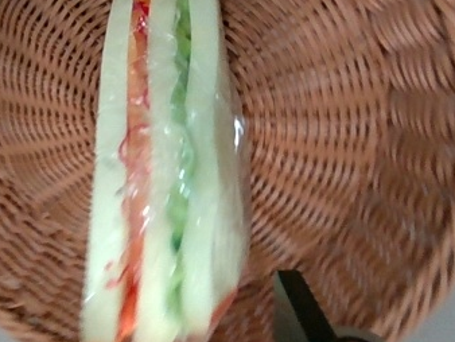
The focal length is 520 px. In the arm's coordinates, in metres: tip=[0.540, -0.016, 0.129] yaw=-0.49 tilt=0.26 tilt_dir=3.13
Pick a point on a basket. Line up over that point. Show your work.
Basket: at (362, 45)
Spot straight below the gripper: (163, 250)
Error right in the picture: about 0.067 m
Error up in the picture: about 0.054 m
Picture right, in the arm's axes = (cos(yaw), sin(yaw)) = (cos(-0.49), sin(-0.49)) = (0.882, -0.471)
Picture up, in the arm's axes = (-sin(yaw), cos(yaw)) = (0.471, 0.882)
Move = error right * picture right + error up * picture up = 0.067 * (0.882, -0.471) + 0.054 * (0.471, 0.882) = (0.085, 0.016) m
New position = tip + move = (0.540, -0.016) + (0.085, 0.016) = (0.625, 0.000) m
Length of the move = sqrt(0.085^2 + 0.016^2) = 0.086 m
Lined up before moving (within 0.02 m)? 0.086 >= 0.02, so no
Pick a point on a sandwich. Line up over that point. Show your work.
Sandwich: at (162, 181)
Spot straight below the gripper: (163, 250)
Error right in the picture: about -0.004 m
Error up in the picture: about 0.018 m
Picture right, in the arm's axes = (cos(yaw), sin(yaw)) = (cos(-0.49), sin(-0.49)) = (0.882, -0.471)
Picture up, in the arm's axes = (-sin(yaw), cos(yaw)) = (0.471, 0.882)
Move = error right * picture right + error up * picture up = -0.004 * (0.882, -0.471) + 0.018 * (0.471, 0.882) = (0.005, 0.018) m
New position = tip + move = (0.540, -0.016) + (0.005, 0.018) = (0.545, 0.002) m
Length of the move = sqrt(0.005^2 + 0.018^2) = 0.019 m
Lined up before moving (within 0.02 m)? 0.019 < 0.02, so yes
